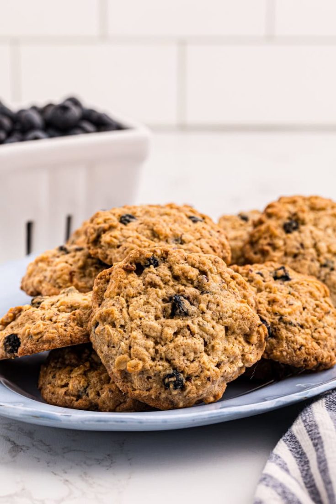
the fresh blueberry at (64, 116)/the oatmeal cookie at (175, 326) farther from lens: the fresh blueberry
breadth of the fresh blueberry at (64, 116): 14 millimetres
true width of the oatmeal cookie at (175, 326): 66 millimetres
